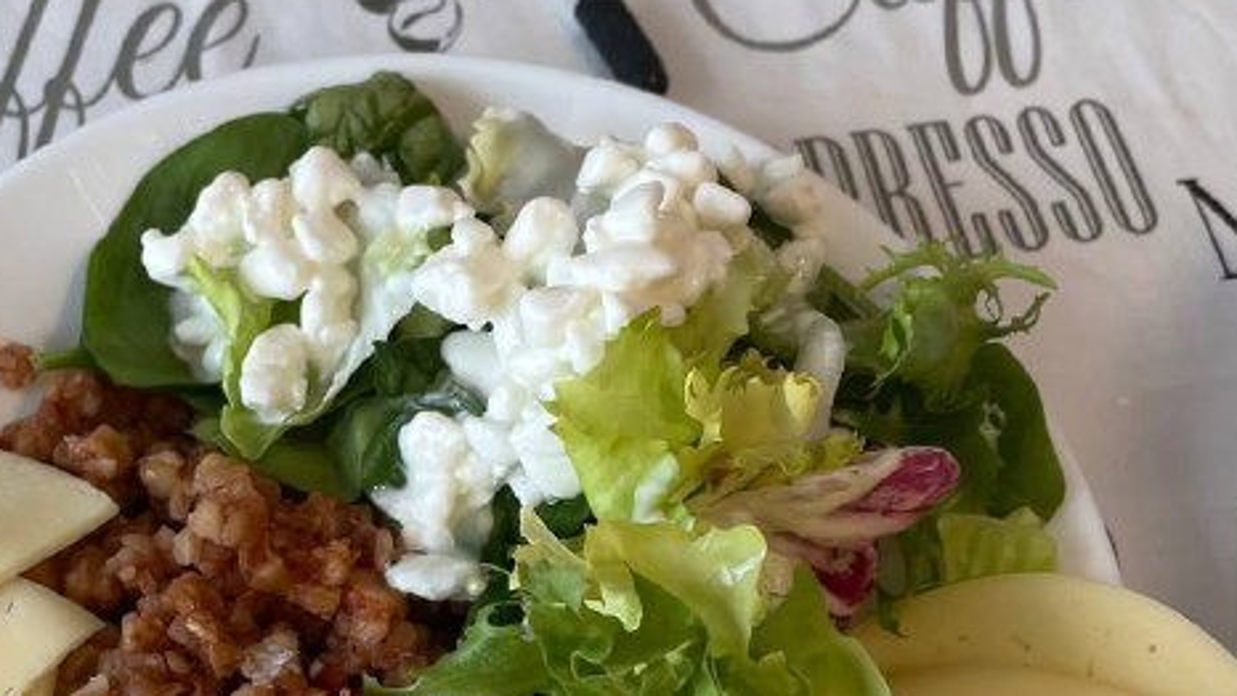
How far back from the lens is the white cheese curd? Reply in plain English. 33.8 centimeters or so.
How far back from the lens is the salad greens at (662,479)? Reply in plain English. 32.1 centimeters or so.
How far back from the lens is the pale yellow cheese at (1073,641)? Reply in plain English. 34.9 centimeters or so.
